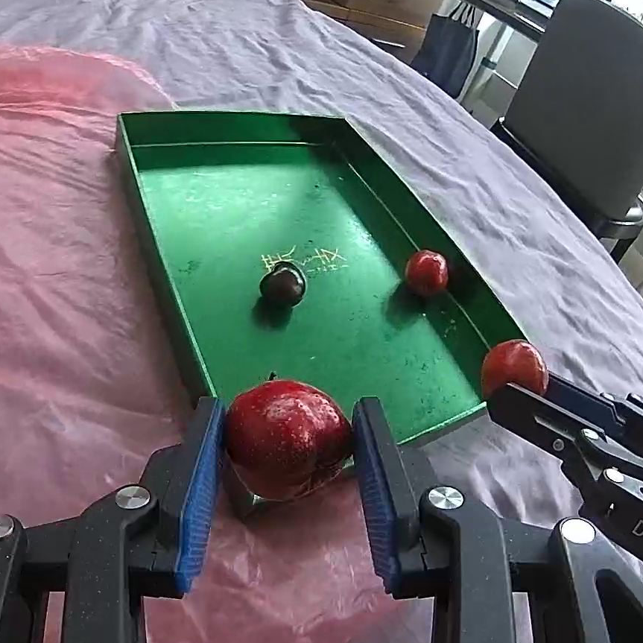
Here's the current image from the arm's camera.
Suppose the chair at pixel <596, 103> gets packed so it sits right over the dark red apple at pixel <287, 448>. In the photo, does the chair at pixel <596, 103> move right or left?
Left
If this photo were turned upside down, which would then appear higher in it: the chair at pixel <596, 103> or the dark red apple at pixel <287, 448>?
The dark red apple
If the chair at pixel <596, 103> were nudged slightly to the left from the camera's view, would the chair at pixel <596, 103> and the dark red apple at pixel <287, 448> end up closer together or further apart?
Closer together
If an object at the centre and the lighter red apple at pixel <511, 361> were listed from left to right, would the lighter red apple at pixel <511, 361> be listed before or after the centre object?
After
